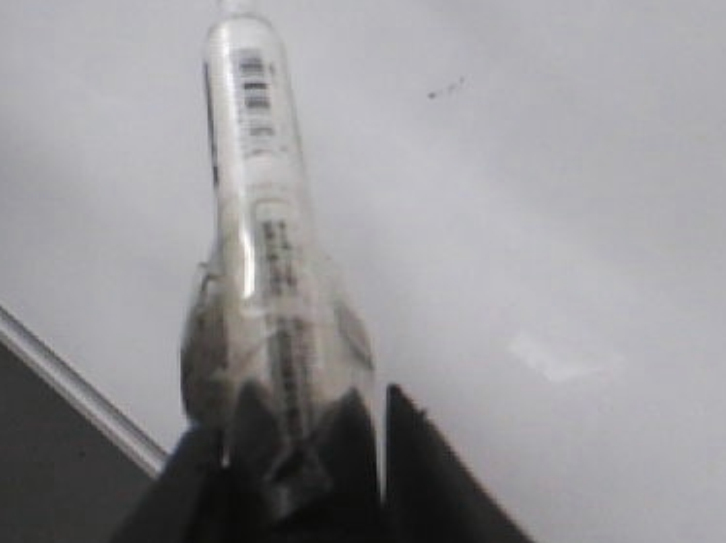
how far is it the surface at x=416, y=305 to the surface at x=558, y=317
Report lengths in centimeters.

4.6 centimeters

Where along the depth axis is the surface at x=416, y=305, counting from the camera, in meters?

0.307 meters

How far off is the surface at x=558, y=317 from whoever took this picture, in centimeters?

28.2 centimeters

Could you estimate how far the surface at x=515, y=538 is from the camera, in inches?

3.5 inches

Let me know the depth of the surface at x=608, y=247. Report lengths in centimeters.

26.6 centimeters

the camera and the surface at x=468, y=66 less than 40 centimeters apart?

Yes

